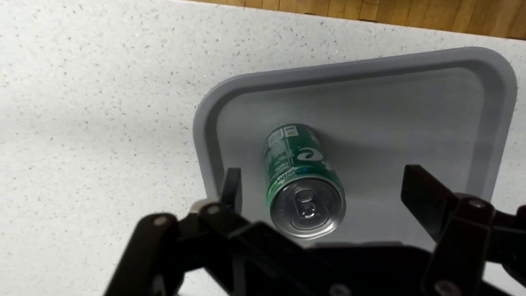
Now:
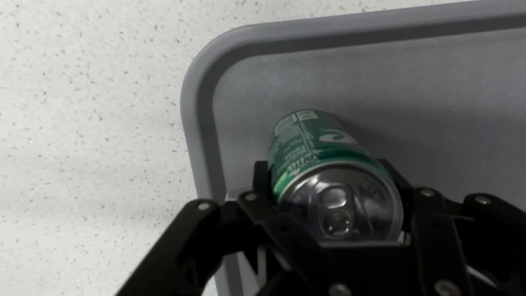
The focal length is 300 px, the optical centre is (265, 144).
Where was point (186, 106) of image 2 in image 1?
[197, 132]
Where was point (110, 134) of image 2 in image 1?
[138, 151]
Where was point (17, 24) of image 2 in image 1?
[64, 73]
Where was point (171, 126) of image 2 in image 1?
[184, 143]
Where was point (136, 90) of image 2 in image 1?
[157, 119]
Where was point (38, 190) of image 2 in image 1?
[82, 193]
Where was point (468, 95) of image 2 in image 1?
[409, 117]
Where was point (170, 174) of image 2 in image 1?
[184, 179]
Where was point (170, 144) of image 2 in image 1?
[183, 157]
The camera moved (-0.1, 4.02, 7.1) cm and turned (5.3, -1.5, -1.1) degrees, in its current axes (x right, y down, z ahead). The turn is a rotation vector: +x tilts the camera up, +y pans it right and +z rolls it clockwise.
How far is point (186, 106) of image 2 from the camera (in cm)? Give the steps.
Same point in image 1: (197, 132)
Lens distortion: small
Corrected for the turn = (197, 132) rotated by (-5.3, 1.5, 1.1) degrees = (205, 159)
Disparity in y = 159 − 106 = 53 px
Pixels from centre = 159 − 144 = 15 px
Depth = (focal length × move down − pixels from centre × move ahead) / disparity = (300 × 4.02 − 15 × 7.1) / 53 = (1206 − 106.5) / 53 = 1099.5 / 53 = 20.7 cm
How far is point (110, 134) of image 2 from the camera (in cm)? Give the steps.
Same point in image 1: (138, 151)
Lens distortion: small
Corrected for the turn = (138, 151) rotated by (-5.3, 1.5, 1.1) degrees = (146, 176)
Disparity in y = 176 − 134 = 42 px
Pixels from centre = 176 − 144 = 32 px
Depth = (focal length × move down − pixels from centre × move ahead) / disparity = (300 × 4.02 − 32 × 7.1) / 42 = (1206 − 227.2) / 42 = 978.8 / 42 = 23.3 cm
